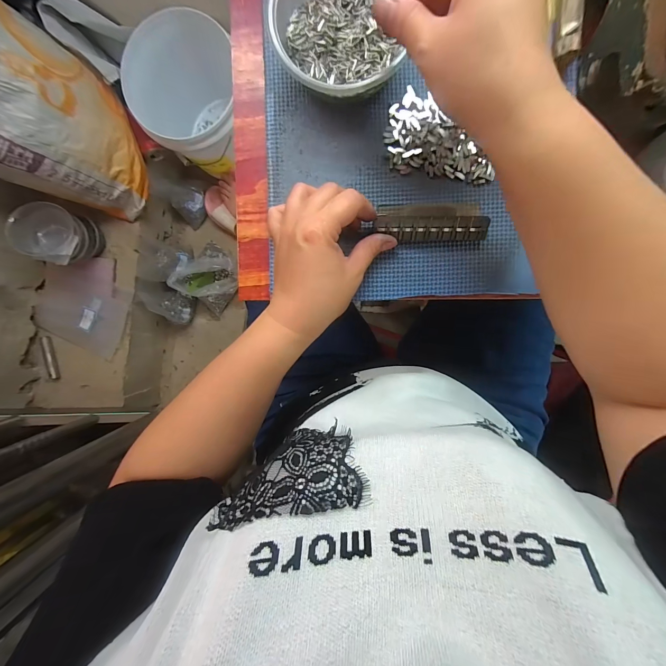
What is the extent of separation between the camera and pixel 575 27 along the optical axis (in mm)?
242

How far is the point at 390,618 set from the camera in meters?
0.146

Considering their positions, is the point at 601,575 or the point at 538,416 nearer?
the point at 601,575

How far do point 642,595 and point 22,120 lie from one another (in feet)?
3.119

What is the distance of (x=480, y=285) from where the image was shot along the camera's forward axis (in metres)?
0.284

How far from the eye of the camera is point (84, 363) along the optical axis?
2.903ft

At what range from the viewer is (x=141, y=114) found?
2.408 feet

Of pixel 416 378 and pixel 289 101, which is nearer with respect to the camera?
pixel 289 101

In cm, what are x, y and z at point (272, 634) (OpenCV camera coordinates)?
(-2.8, 13.9, 14.0)

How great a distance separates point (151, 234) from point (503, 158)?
956mm

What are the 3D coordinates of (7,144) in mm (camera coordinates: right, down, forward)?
(-603, -349, 565)

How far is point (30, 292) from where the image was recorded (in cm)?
83.5

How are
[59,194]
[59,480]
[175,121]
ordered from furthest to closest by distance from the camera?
[175,121], [59,194], [59,480]

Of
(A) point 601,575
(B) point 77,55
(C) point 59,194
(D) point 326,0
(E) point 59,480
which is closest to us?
(A) point 601,575

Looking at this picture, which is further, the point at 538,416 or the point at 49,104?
the point at 49,104

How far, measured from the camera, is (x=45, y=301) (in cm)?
84.0

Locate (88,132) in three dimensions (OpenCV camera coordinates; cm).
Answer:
(-50.4, -41.4, 62.9)

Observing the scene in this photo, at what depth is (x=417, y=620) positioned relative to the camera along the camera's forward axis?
14.6cm

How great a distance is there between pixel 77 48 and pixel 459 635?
1.053 metres

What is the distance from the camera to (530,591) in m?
0.138

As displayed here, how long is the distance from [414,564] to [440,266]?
22.7cm

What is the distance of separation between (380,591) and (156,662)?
0.340ft

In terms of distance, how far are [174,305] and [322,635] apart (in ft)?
3.183
